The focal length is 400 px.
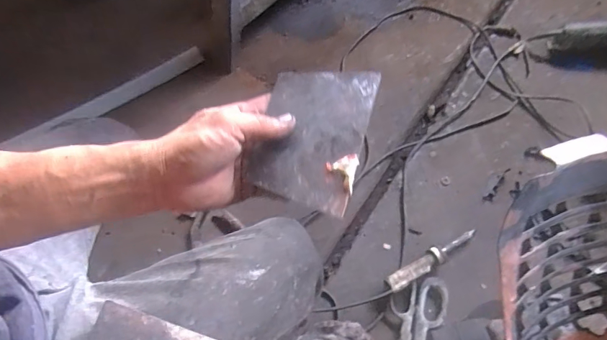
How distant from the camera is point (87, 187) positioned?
296 mm

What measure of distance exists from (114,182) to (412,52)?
0.736 m

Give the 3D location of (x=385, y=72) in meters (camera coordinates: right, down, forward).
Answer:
(0.171, -0.202, 0.842)

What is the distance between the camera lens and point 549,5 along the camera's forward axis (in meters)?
0.929

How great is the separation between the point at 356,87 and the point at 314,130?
4.9 cm

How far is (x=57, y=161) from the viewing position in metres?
0.294

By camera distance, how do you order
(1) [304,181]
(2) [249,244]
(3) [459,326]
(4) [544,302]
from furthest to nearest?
(3) [459,326], (4) [544,302], (2) [249,244], (1) [304,181]

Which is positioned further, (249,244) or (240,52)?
(240,52)

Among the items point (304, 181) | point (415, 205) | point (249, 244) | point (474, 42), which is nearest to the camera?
point (304, 181)

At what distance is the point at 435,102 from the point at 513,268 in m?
0.467

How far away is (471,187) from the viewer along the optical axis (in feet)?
2.412

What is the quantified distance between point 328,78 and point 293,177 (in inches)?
3.57

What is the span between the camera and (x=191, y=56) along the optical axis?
2.607 feet

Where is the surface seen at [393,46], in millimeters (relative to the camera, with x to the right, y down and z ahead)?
(195, -267, 874)

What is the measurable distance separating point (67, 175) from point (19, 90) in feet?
2.274

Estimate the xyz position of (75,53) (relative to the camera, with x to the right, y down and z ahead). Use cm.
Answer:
(-46.2, -23.7, 82.5)

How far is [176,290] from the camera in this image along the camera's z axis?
42.3cm

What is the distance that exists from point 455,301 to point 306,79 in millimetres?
480

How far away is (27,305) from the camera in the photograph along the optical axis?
1.223 ft

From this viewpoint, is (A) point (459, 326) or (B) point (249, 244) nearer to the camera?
(B) point (249, 244)

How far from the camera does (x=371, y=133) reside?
0.757 metres

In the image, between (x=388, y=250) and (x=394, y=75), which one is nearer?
(x=388, y=250)

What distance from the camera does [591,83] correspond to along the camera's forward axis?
779mm
